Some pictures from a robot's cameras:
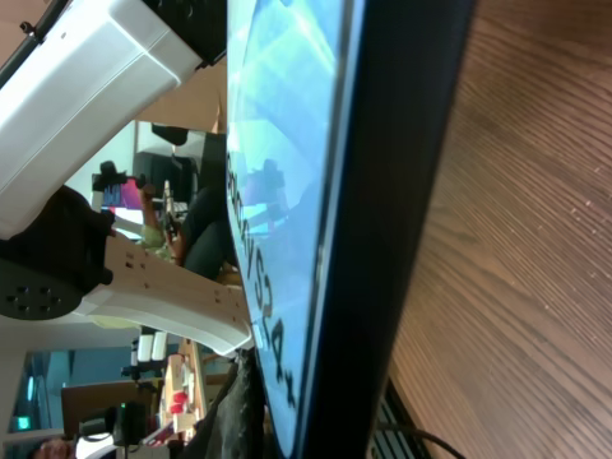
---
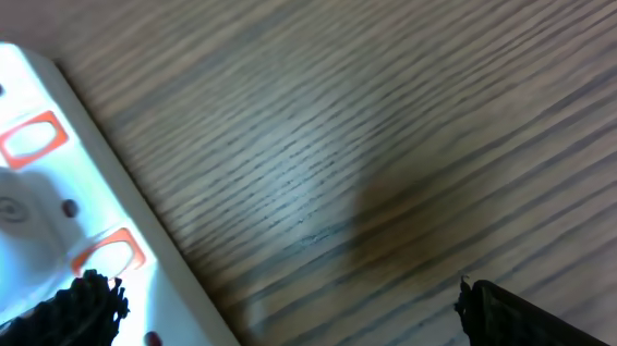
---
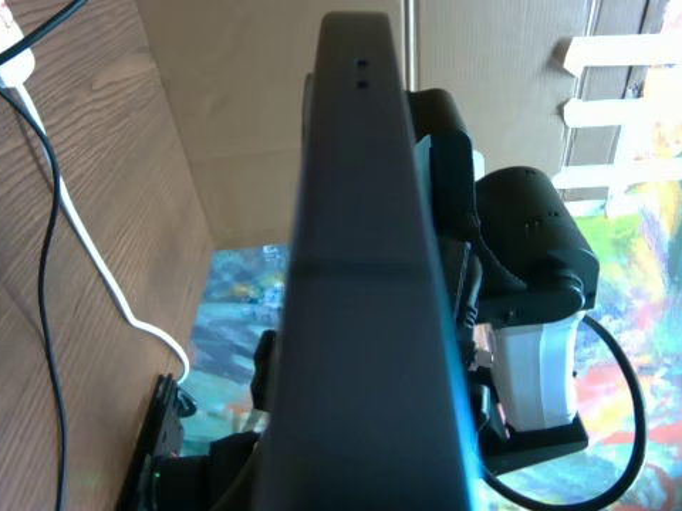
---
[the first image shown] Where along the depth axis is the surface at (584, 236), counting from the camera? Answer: About 29.0 cm
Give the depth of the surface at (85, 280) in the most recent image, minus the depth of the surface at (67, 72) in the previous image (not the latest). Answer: 33.4 cm
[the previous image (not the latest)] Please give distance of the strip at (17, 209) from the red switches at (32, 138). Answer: About 3.7 cm
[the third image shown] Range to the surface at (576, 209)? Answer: About 101.9 cm
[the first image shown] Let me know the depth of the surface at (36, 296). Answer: About 27.9 cm
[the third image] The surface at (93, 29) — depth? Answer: About 56.9 cm
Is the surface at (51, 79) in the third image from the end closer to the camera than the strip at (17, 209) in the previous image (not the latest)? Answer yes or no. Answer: No
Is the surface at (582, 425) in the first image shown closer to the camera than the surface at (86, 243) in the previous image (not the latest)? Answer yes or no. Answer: No
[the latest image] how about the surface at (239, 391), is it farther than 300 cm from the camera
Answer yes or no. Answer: No
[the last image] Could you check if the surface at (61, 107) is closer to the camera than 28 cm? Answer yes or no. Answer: No
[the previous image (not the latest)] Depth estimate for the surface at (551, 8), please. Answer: About 13.5 cm
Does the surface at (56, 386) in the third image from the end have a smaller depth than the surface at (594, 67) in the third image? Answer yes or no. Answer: No
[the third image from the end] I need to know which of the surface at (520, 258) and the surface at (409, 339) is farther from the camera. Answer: The surface at (409, 339)
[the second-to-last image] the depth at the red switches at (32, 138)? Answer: About 12.7 cm
